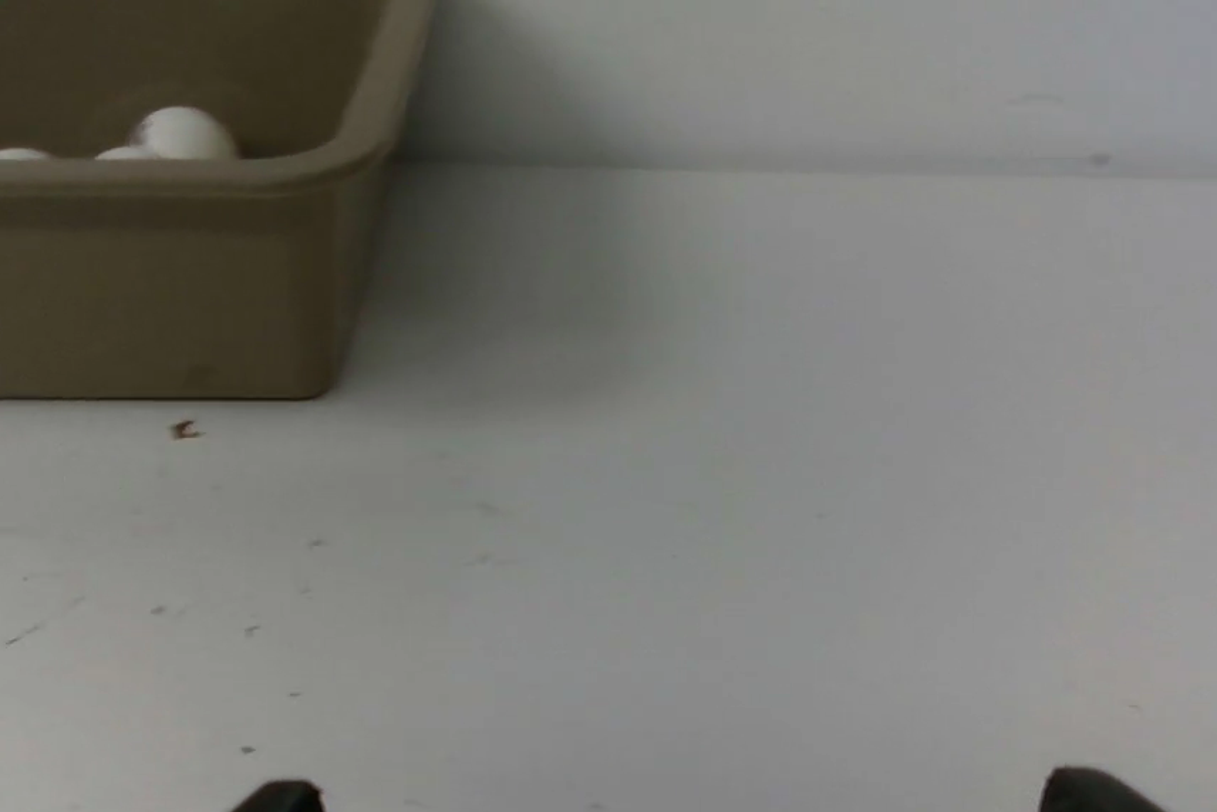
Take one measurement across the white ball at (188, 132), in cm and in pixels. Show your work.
Physical size ≈ 3.5 cm
Endpoints: (134, 132), (229, 132)
Size in pixels = 229 − 134 = 95 px
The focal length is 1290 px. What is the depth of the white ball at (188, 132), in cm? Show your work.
Distance from the camera = focal length × physical size / size in pixels = 1290 × 3.5 / 95 = 47.5 cm
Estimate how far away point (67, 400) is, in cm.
41.5
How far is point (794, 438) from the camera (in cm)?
41.1
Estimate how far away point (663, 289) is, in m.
0.482
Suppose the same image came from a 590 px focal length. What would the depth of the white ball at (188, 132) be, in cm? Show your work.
Distance from the camera = focal length × physical size / size in pixels = 590 × 3.5 / 95 = 21.7 cm
